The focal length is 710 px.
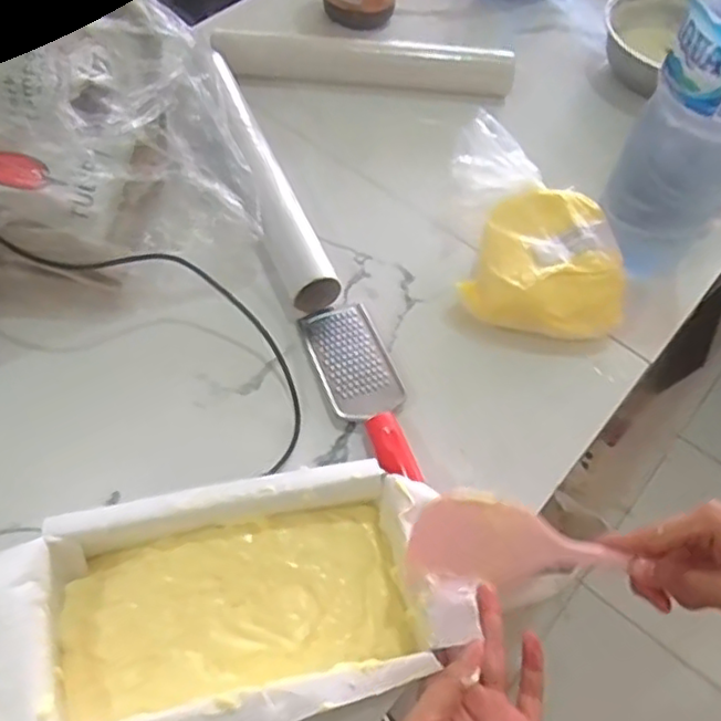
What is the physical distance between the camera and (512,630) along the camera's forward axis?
1.310ft

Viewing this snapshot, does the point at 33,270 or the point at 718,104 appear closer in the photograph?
the point at 718,104

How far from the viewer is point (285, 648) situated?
39.2 centimetres

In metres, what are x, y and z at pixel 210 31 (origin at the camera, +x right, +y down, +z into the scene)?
(-0.152, -0.335, 0.719)

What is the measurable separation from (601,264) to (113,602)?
420 mm

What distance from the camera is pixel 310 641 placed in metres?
0.397

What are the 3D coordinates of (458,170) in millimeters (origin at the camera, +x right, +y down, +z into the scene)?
(83, -162, 602)

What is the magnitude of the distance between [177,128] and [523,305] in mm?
330

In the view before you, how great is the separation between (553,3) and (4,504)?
80.7cm

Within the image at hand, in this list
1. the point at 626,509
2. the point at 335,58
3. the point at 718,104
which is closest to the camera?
the point at 718,104

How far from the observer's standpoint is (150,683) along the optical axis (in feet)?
1.255

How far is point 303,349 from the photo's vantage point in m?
0.553

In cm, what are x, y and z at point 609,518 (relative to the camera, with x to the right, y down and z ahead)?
(47.5, 30.0, 134.7)

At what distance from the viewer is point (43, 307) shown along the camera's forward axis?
0.551 m

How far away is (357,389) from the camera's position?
531mm

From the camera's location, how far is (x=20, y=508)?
47.5 centimetres

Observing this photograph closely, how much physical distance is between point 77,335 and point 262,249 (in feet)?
0.537

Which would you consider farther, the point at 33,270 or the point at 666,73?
the point at 33,270

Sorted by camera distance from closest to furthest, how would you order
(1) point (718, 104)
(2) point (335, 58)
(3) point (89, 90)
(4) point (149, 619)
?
(4) point (149, 619)
(1) point (718, 104)
(3) point (89, 90)
(2) point (335, 58)

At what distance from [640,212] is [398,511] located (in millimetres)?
318

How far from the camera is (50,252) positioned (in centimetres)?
54.7

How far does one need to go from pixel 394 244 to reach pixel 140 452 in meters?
0.282
